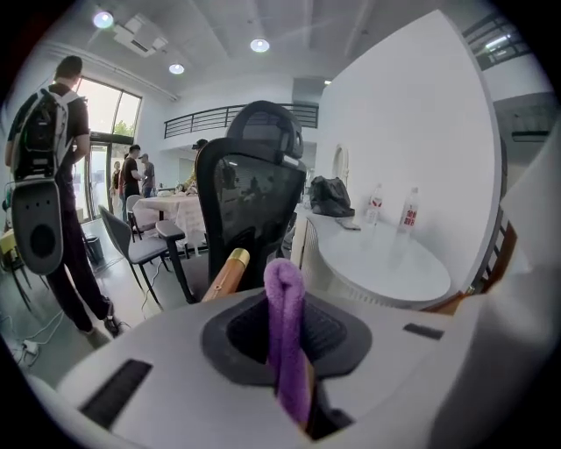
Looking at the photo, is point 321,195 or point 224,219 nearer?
point 224,219

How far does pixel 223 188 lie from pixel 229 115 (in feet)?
15.230

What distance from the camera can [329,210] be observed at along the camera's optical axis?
0.713 metres

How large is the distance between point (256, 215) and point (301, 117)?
14.345ft

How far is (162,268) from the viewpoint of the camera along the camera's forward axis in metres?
1.143

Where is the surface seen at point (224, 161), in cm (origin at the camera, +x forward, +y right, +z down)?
(26.7, -12.5, -14.1)

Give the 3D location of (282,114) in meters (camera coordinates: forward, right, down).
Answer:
(0.327, 0.007, -0.329)

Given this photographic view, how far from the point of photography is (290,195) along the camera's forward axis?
55.8 centimetres

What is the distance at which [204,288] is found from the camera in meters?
0.524

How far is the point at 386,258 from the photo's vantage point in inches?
11.34

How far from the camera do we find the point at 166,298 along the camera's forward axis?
82.2 centimetres

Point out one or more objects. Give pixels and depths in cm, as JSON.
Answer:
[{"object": "cloth", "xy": [285, 333], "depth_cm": 8.2}]

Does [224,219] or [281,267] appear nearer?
[281,267]

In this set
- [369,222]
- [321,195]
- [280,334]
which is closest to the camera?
[280,334]

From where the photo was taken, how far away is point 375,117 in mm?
781

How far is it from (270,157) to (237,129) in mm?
120

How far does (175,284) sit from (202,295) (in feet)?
2.756

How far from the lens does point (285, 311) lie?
8.5 cm
